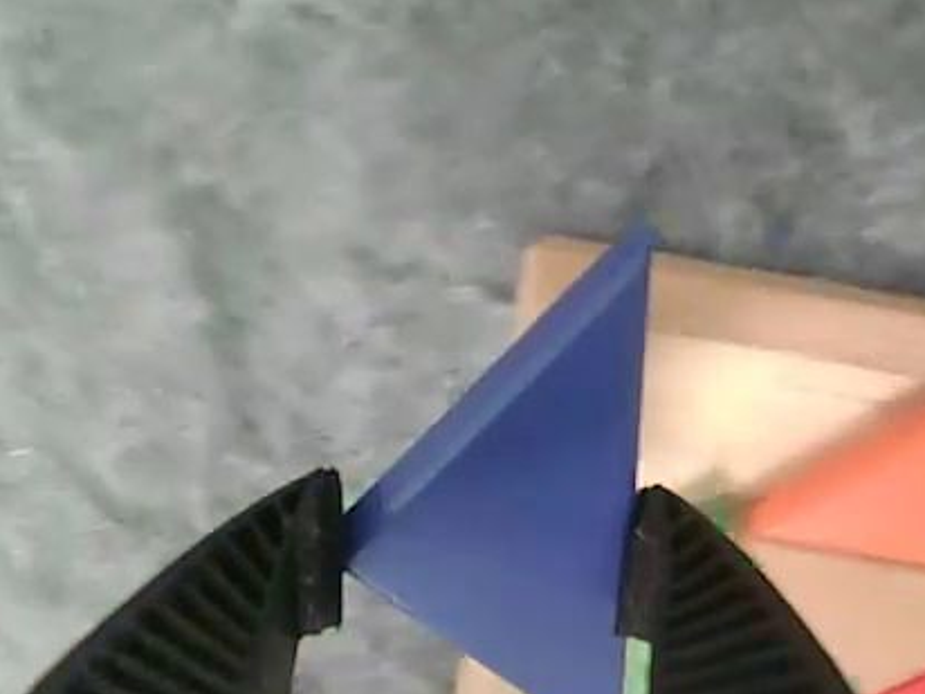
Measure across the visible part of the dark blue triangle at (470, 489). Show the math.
Physical size ~ 3.3 cm
Endpoints: (371, 489), (636, 490)
Size in the image = sqrt((636 - 371)**2 + (490 - 489)**2) = 265 px
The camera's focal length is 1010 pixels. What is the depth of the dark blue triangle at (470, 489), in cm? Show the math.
Distance = focal length * physical size / size in the image = 1010 * 3.3 / 265 = 12.6 cm
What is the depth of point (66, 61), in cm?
17.0
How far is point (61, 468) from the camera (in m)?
0.19
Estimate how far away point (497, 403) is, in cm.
11.7
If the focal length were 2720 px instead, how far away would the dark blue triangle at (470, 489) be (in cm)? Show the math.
Distance = focal length * physical size / size in the image = 2720 * 3.3 / 265 = 33.9 cm
